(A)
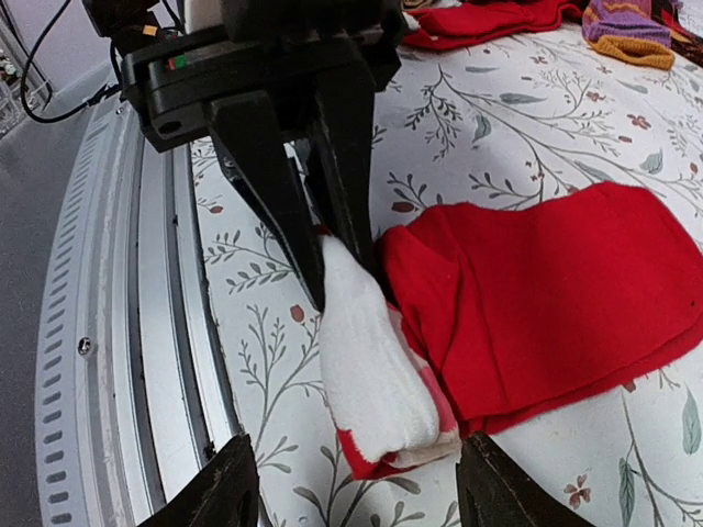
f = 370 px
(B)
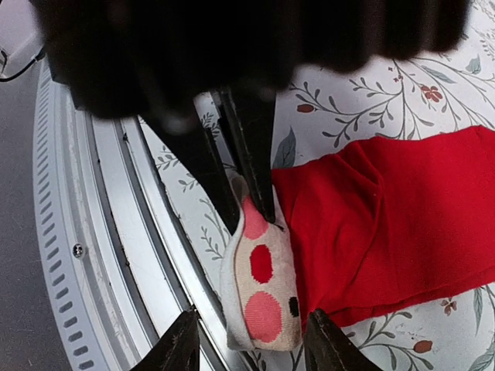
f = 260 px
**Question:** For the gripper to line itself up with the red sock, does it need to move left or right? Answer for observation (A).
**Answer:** right

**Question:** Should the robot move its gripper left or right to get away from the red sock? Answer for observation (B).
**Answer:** left

